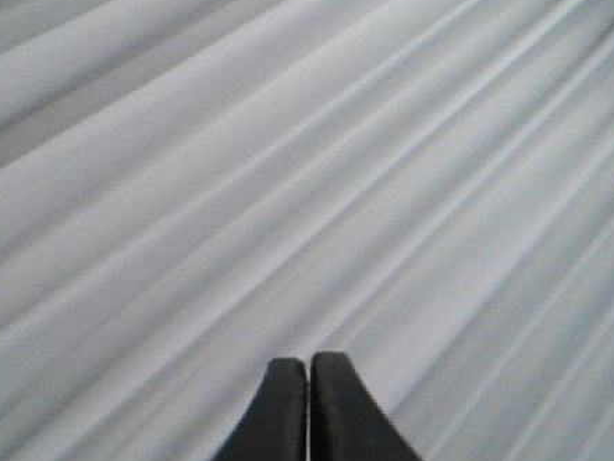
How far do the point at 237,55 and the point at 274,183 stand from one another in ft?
0.63

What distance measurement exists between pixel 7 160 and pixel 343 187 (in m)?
0.46

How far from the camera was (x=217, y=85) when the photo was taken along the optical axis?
96.2 centimetres

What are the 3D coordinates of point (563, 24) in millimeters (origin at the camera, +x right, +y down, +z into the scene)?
(536, -432, 1451)

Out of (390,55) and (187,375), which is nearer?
(187,375)

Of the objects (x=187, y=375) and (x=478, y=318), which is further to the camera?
(x=478, y=318)

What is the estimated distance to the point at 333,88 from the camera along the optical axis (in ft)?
3.51

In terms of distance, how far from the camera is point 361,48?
1.12 m

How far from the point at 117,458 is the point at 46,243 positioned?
270 mm

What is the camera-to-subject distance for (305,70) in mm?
1049

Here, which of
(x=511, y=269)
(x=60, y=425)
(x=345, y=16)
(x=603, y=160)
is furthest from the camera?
(x=603, y=160)

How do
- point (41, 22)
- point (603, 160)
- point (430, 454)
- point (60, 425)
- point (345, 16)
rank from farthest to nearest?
point (603, 160) → point (345, 16) → point (430, 454) → point (41, 22) → point (60, 425)

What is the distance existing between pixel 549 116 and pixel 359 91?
0.47m

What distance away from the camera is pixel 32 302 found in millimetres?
781

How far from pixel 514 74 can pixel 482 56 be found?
87mm

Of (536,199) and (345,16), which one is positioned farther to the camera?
(536,199)

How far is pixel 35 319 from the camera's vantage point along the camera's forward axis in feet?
2.52

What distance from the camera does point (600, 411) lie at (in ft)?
4.18

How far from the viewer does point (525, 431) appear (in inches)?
45.67

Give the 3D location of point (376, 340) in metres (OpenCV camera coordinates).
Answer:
(0.102, 0.163, 1.013)

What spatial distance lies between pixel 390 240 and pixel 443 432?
0.30 meters

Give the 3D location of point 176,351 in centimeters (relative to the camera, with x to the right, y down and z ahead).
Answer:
(-16.0, 14.8, 84.0)

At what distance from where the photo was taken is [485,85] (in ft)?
4.18
